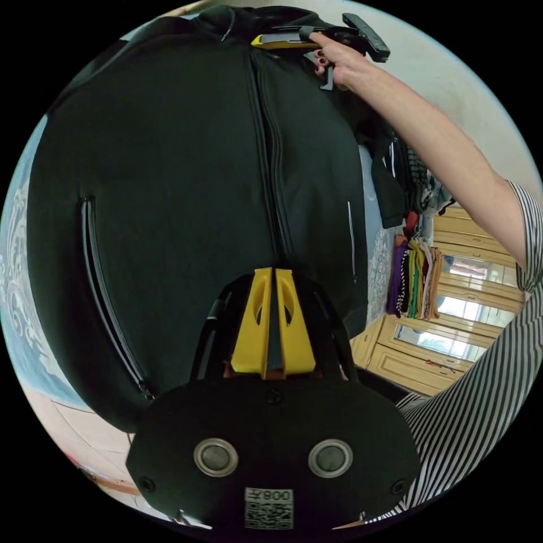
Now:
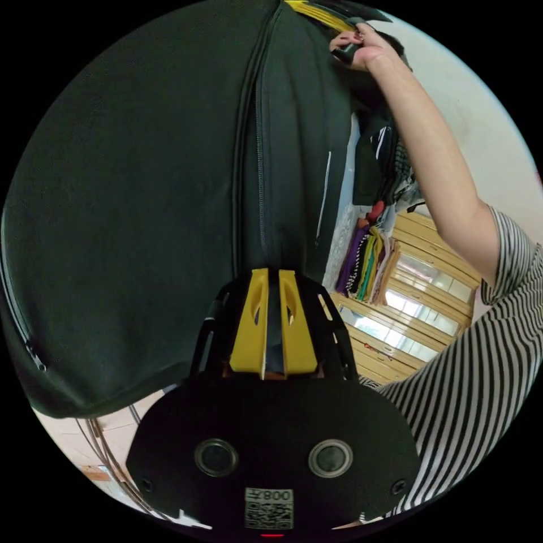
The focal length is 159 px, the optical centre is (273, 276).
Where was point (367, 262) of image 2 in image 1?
[413, 277]
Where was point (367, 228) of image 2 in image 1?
[406, 244]
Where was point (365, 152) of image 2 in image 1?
[382, 176]
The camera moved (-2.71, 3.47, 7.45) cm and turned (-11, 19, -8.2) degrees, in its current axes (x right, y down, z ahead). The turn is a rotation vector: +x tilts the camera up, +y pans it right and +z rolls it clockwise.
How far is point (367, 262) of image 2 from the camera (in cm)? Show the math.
Same point in image 1: (413, 277)
Lens distortion: too large to triangulate
Estimated depth ≈ 82.6 cm
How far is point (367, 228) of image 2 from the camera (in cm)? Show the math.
Same point in image 1: (406, 244)
Lens distortion: too large to triangulate
Estimated depth ≈ 81.2 cm
